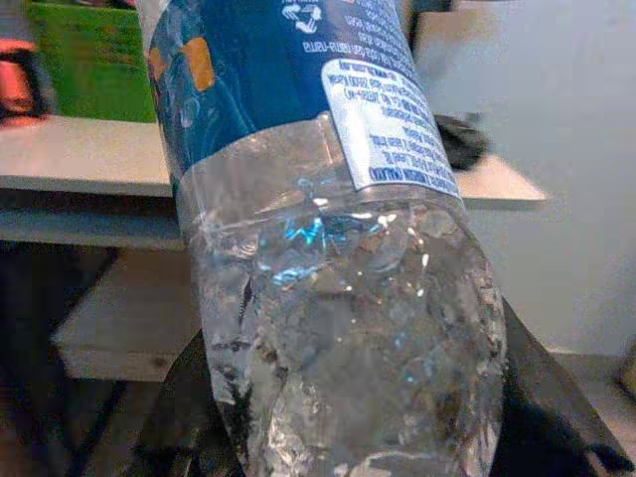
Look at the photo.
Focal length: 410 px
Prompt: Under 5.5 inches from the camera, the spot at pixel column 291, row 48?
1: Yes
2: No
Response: 1

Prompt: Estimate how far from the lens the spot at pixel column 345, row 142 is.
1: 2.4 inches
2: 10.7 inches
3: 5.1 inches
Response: 1

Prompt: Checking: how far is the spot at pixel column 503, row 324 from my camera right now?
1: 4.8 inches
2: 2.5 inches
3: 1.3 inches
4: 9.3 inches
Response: 2

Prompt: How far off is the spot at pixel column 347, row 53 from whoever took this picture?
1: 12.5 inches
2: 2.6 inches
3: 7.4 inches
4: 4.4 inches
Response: 2

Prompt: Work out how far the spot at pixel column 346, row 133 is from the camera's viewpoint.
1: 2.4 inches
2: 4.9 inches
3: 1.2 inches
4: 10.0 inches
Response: 1

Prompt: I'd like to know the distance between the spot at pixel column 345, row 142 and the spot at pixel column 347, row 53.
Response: 0.6 inches.

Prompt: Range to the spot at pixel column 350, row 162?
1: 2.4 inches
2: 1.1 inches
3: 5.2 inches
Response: 1

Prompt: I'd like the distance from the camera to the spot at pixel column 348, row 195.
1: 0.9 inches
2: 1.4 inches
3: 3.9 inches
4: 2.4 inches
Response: 4

